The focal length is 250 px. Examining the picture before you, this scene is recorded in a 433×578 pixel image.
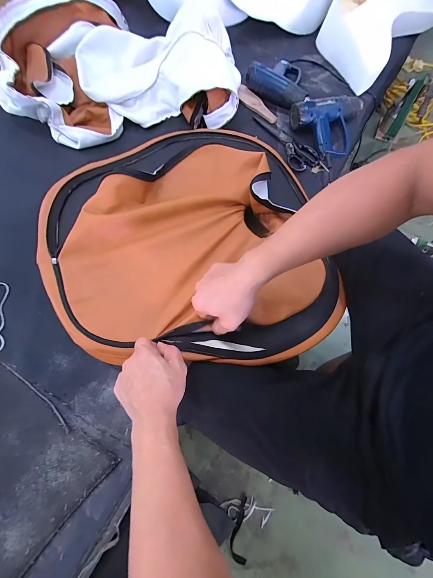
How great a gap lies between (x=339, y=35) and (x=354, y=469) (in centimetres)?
140.9

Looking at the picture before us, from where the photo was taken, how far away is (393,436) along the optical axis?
25.2 centimetres

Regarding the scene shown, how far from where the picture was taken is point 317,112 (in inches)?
30.72

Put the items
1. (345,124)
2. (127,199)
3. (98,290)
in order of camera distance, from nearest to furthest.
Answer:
1. (98,290)
2. (127,199)
3. (345,124)

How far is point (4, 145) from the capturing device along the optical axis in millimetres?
909

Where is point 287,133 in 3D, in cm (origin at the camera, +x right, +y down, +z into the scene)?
(23.5, -49.7, 83.4)

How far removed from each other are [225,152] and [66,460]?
29.44 inches

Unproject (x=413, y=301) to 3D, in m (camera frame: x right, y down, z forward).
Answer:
(0.335, 0.023, 0.402)

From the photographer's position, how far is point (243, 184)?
22.18 inches

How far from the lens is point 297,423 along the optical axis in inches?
13.72

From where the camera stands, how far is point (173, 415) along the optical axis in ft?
1.014

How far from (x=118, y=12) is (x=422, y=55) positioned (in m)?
1.668

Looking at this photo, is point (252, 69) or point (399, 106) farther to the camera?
point (399, 106)

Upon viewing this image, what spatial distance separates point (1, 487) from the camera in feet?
1.654

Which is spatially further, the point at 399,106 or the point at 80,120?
the point at 399,106

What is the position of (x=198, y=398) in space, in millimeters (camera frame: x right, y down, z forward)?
(-25, 173, 387)

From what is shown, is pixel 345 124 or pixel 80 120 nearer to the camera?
pixel 345 124

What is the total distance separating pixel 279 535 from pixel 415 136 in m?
1.817

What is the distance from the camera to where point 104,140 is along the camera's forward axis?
0.871 meters

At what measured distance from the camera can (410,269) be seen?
0.434m

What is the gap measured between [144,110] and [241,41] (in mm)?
568

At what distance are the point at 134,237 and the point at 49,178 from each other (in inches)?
22.70

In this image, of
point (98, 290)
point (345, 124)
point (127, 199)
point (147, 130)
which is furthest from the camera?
point (147, 130)
